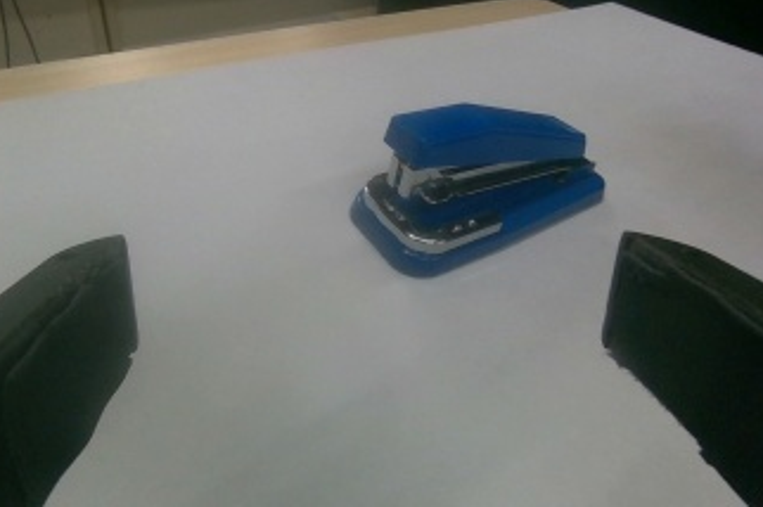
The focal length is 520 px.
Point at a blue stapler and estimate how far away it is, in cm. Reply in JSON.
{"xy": [489, 174], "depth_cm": 23.6}
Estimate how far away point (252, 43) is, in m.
0.46
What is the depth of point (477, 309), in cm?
21.0
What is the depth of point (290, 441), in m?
0.16
